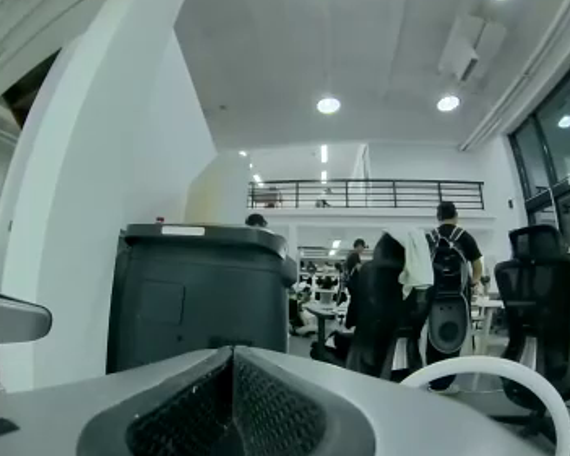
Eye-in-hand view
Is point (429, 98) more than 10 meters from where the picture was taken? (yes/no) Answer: no
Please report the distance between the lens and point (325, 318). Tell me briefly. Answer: Maybe 1.34 meters.
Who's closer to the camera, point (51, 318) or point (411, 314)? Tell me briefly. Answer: Point (51, 318), by the look of it.
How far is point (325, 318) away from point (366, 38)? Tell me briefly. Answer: I get 4.99 meters.
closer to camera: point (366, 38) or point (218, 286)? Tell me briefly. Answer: Going with point (218, 286).
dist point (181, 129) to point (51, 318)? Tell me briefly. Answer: I get 2.90 meters.
